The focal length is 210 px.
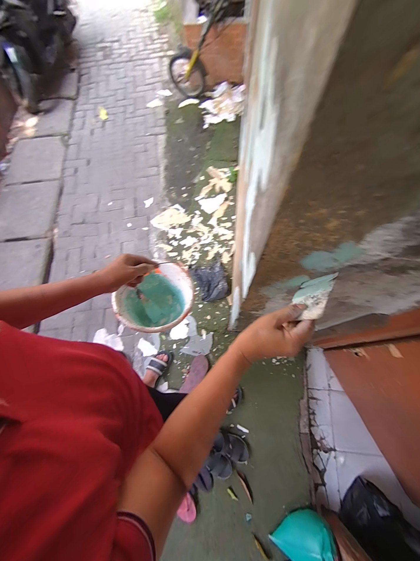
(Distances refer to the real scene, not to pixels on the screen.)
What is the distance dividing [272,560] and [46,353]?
1.412 meters

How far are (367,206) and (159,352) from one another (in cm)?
131.0

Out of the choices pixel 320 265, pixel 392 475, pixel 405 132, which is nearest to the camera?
pixel 405 132

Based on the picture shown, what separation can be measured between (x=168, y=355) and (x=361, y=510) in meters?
1.219

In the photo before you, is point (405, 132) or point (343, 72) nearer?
point (343, 72)

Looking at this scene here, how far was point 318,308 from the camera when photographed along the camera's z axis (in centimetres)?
34.3

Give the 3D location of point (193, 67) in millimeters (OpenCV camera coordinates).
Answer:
(-160, -2018, 2021)

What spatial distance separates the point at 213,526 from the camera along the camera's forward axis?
1.052 metres

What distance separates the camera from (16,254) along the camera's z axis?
1.860 metres

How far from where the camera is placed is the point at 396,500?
110.9 cm

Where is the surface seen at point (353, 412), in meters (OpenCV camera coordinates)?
(0.832, 0.763, 1.238)

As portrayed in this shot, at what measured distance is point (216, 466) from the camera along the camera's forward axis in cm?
107.7

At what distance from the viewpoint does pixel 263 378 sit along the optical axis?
1.239 m

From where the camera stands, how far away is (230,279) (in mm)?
1483

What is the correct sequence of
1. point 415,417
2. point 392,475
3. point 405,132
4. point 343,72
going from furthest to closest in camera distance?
point 392,475, point 415,417, point 405,132, point 343,72

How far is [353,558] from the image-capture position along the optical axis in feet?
2.771

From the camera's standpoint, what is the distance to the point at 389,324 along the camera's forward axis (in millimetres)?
753

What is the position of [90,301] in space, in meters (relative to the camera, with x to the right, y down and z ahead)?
(-0.863, 0.154, 1.545)

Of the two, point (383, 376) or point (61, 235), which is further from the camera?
point (61, 235)

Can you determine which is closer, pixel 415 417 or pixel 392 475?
pixel 415 417

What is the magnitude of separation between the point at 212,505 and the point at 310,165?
150.1 centimetres

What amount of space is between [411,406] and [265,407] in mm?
674

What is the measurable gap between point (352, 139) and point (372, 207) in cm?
11.8
